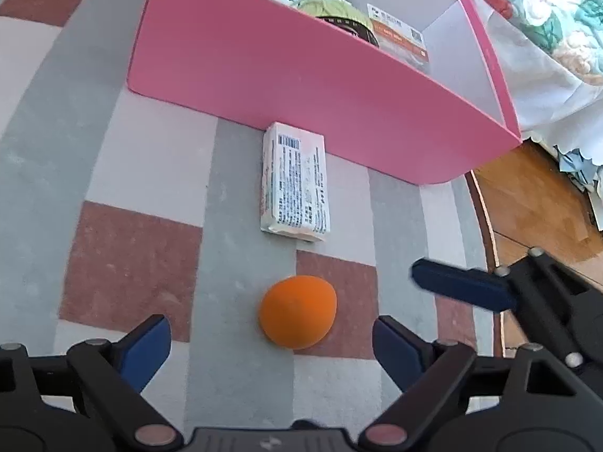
* **estimated width of the orange egg-shaped sponge located at <297, 309>:** 4.2 centimetres
* **distance between the pink box located at <218, 49> and the orange egg-shaped sponge located at <297, 309>:** 15.2 centimetres
* **camera depth of the orange egg-shaped sponge located at <297, 309>:** 20.5 centimetres
